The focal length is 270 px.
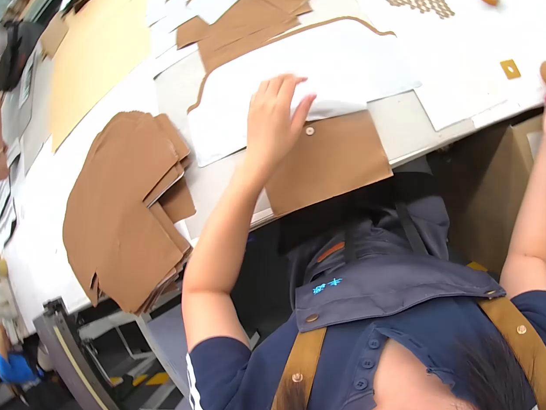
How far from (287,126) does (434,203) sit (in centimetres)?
39.7

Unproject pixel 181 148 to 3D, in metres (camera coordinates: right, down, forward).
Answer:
(-0.171, -0.099, 0.462)

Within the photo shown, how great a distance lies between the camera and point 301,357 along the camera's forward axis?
9.09 inches

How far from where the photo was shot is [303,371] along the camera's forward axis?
215mm

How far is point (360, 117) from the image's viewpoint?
39.8 cm

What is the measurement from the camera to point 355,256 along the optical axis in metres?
0.449

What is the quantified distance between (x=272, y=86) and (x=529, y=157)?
50.5 cm

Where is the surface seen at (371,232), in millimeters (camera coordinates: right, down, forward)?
(195, 55, 508)

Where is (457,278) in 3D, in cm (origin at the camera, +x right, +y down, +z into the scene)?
(21.1, 8.9, 25.1)

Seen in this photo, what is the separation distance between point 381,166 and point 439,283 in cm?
21.1

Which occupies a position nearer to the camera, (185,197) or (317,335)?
(317,335)

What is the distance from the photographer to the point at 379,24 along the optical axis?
38.3 cm

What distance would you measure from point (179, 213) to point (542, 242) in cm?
63.4

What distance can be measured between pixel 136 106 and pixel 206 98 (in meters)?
0.184

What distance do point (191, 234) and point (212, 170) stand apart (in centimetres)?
12.6

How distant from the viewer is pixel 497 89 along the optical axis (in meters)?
0.329

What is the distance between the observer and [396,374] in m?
0.179

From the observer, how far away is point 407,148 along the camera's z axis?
0.386m

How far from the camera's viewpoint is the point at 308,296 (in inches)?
12.10
